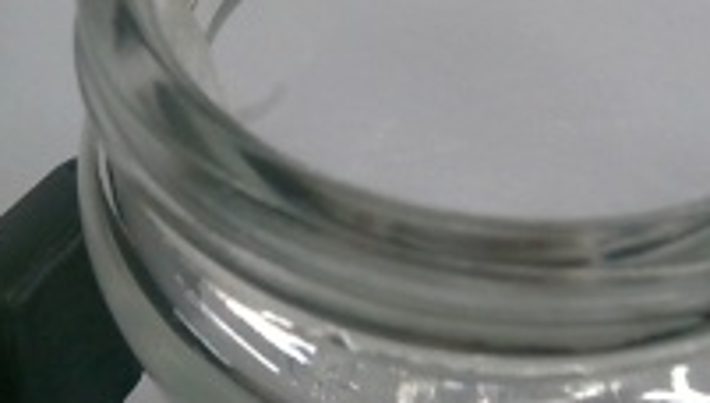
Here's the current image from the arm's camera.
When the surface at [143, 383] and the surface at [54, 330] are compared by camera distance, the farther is the surface at [143, 383].
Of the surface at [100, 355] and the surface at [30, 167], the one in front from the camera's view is the surface at [100, 355].
